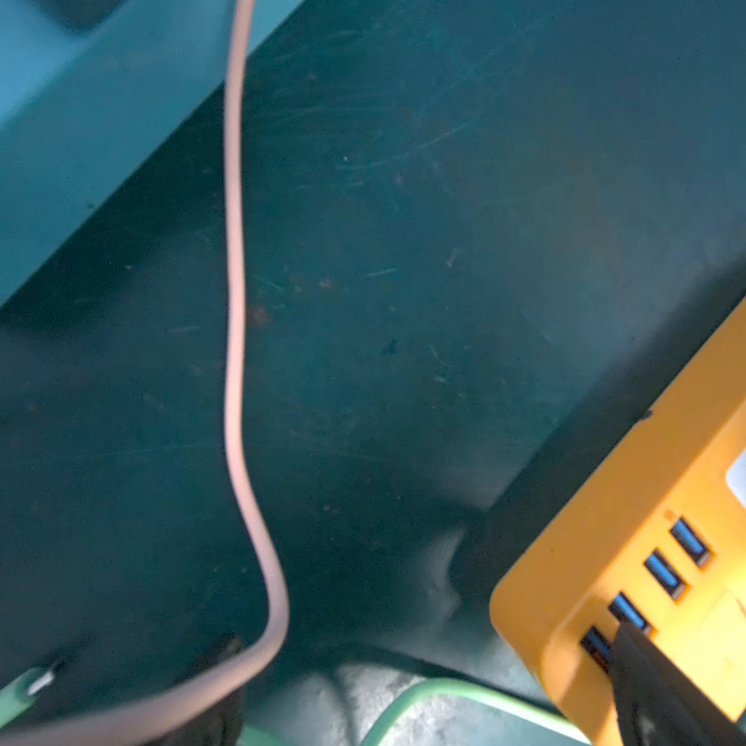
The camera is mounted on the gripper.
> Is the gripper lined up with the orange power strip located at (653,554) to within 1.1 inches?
Nope.
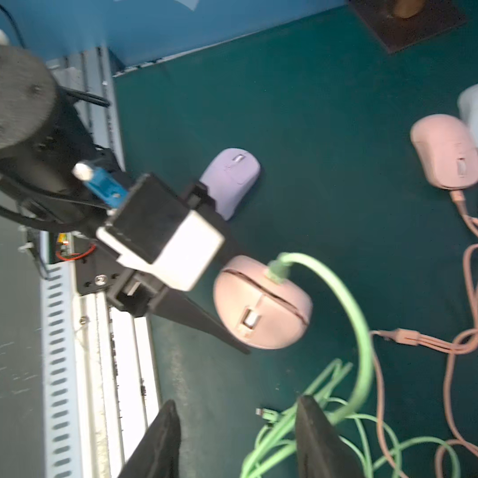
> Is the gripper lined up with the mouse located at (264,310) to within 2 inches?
Yep.
